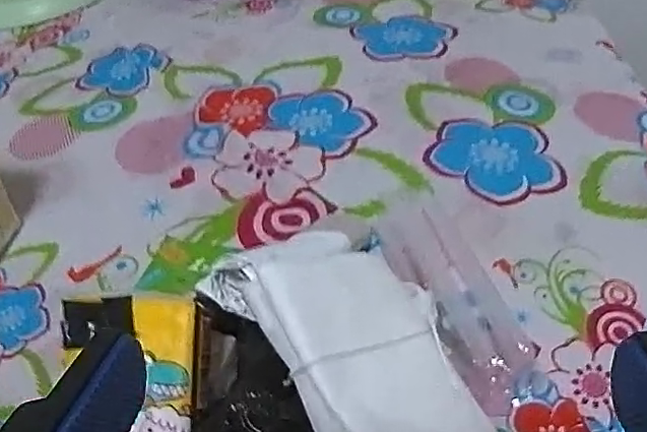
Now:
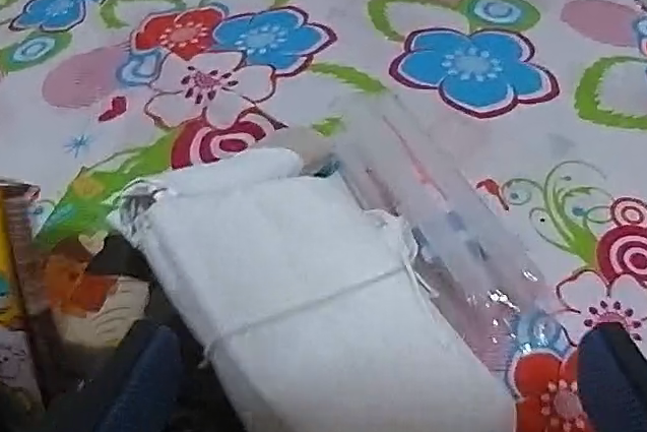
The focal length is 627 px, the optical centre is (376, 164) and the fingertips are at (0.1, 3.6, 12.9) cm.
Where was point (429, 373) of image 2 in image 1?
[449, 413]
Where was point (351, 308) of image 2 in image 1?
[394, 355]
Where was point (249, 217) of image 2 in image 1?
[327, 279]
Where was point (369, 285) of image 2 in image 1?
[406, 339]
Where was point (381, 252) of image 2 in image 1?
[415, 316]
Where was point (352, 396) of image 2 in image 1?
[395, 427]
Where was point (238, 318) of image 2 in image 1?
[317, 352]
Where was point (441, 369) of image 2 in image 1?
[458, 411]
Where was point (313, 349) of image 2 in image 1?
[368, 381]
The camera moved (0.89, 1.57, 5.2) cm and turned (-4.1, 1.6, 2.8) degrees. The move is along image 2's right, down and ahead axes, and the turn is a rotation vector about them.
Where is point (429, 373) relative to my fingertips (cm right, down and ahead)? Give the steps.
Match in image 1: (449, 413)
Lens distortion: too large to triangulate
Depth: about 13.3 cm
Right of the camera: about 1.2 cm
Down from the camera: about 4.6 cm
From the fingertips = (right, down, depth) - fingertips = (1.2, 4.6, 13.3) - (0.1, 3.6, 12.9) = (1.1, 1.0, 0.4) cm
Is that point where the fingertips would close? maybe
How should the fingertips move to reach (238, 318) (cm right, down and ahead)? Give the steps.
Match in image 1: (317, 352)
Lens distortion: small
Corrected for the turn = (317, 352) rotated by (4.1, -1.6, -2.8) degrees = (309, 308)
Shift in x = 309 - 238 = 71 px
Pixels from centre = 309 - 376 = -67 px
Depth = (focal length * move right - pixels from centre * move ahead) / shift = (627 * 0.89 - (-67) * 5.2) / 71 = (558.03 - (-348.4)) / 71 = 906.43 / 71 = 12.8 cm
Right of the camera: about -2.9 cm
Down from the camera: about 3.3 cm
From the fingertips = (right, down, depth) - fingertips = (-2.9, 3.3, 12.8) - (0.1, 3.6, 12.9) = (-3.0, -0.3, -0.1) cm
Is that point where the fingertips would close? maybe
